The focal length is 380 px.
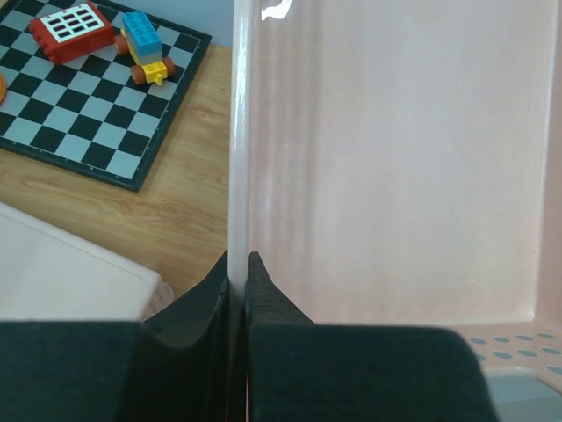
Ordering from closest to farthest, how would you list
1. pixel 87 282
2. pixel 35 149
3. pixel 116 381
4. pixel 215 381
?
pixel 116 381 < pixel 215 381 < pixel 87 282 < pixel 35 149

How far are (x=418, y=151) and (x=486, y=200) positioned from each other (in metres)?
0.055

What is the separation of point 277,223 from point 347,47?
10.5 centimetres

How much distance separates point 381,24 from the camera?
21.5 cm

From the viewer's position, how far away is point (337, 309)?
0.727 feet

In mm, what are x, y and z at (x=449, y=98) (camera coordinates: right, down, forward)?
(99, -66, 228)

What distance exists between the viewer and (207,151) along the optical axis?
562 mm

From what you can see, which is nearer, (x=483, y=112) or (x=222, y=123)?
(x=483, y=112)

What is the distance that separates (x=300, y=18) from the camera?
0.203 m

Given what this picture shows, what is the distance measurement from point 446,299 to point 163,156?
429 mm

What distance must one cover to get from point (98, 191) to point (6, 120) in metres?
0.156

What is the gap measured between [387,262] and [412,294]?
2.6 centimetres

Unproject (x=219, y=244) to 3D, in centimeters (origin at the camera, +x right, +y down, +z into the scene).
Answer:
(-8.3, 4.6, 50.8)

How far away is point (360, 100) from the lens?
21.6 cm

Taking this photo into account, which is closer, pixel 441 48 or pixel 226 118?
pixel 441 48

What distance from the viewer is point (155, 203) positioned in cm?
50.9

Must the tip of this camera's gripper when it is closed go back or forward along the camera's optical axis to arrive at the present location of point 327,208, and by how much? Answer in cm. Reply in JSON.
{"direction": "forward", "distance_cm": 6.8}

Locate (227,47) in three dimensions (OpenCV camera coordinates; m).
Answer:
(-0.094, -0.289, 0.658)

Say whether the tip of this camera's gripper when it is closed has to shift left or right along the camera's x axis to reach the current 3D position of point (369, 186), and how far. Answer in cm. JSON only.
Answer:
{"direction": "right", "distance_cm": 6.6}

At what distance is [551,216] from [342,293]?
0.141 metres

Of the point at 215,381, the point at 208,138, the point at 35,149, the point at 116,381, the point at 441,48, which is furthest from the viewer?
the point at 208,138

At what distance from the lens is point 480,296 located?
0.795ft

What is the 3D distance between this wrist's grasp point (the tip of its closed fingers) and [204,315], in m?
0.066

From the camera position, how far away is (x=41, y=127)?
492mm

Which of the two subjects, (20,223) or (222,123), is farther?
(222,123)

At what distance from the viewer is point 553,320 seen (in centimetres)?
24.1

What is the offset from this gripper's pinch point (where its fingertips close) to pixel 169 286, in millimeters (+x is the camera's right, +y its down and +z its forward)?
(-120, 73, 305)
